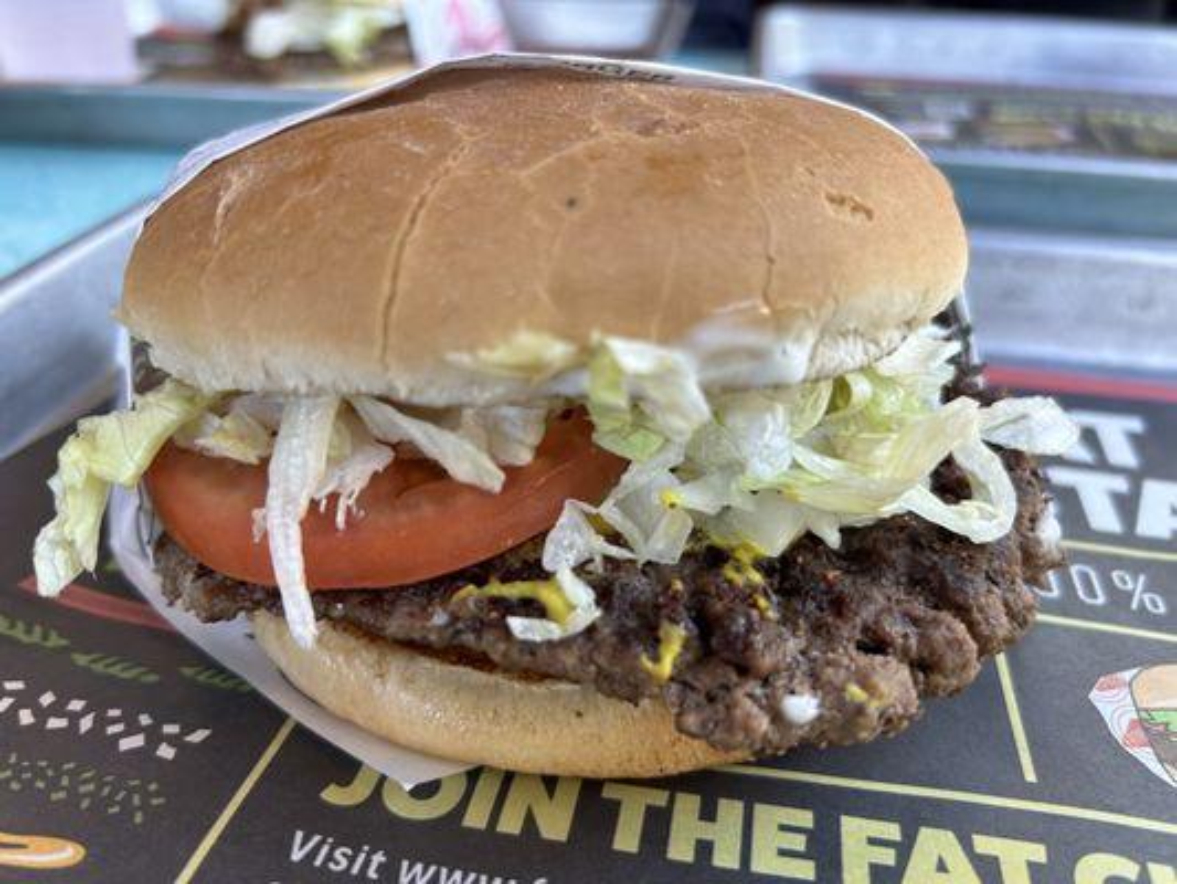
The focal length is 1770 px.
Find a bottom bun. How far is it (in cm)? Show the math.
Location: (482, 708)
Edge pixels: (261, 646), (743, 756)
Size in pixels = sqrt((743 - 261)^2 + (756 - 646)^2) = 494 px
Actual size: about 6.9 cm
Depth = focal length * actual size / size in pixels = 1770 * 6.9 / 494 = 24.7 cm
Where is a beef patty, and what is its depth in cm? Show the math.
Location: (732, 624)
Edge pixels: (168, 597), (1030, 617)
Size in pixels = sqrt((1030 - 168)^2 + (617 - 597)^2) = 862 px
Actual size: about 11.6 cm
Depth = focal length * actual size / size in pixels = 1770 * 11.6 / 862 = 23.8 cm
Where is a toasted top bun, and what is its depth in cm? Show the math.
Location: (544, 235)
Edge pixels: (126, 275), (955, 208)
Size in pixels = sqrt((955 - 126)^2 + (275 - 208)^2) = 832 px
Actual size: about 11.0 cm
Depth = focal length * actual size / size in pixels = 1770 * 11.0 / 832 = 23.4 cm
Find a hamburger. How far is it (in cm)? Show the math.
Location: (575, 423)
Edge pixels: (142, 370), (1034, 476)
Size in pixels = sqrt((1034 - 142)^2 + (476 - 370)^2) = 898 px
Actual size: about 12.2 cm
Depth = focal length * actual size / size in pixels = 1770 * 12.2 / 898 = 24.0 cm
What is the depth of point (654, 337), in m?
0.223
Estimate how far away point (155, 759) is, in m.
0.254
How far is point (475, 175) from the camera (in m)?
0.236
